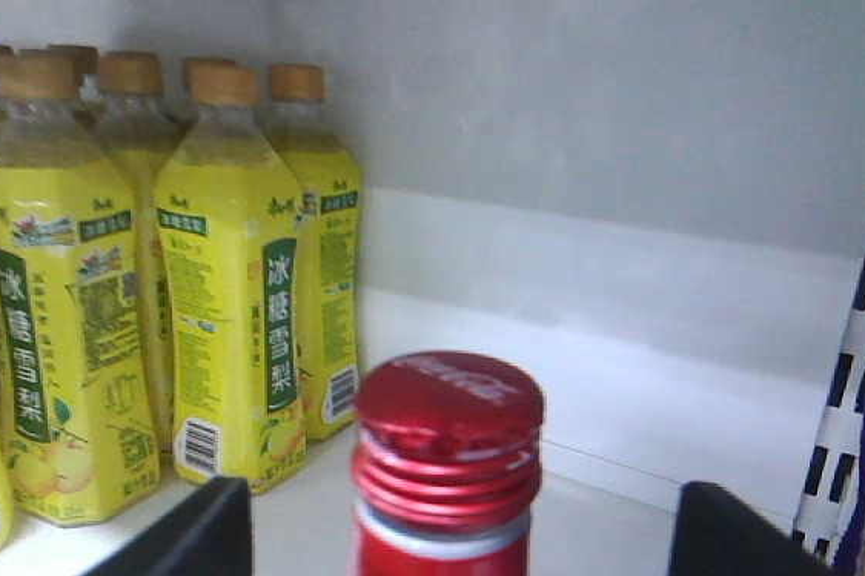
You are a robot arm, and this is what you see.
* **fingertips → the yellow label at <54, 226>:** 11in.
